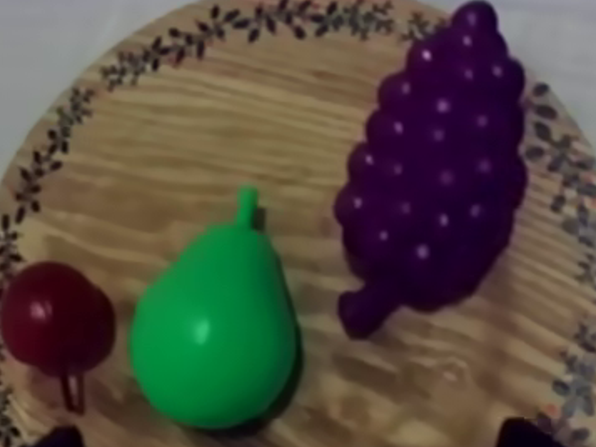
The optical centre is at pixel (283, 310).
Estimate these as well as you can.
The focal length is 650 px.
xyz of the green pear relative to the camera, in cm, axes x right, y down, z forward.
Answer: (-2.5, 0.6, 23.5)
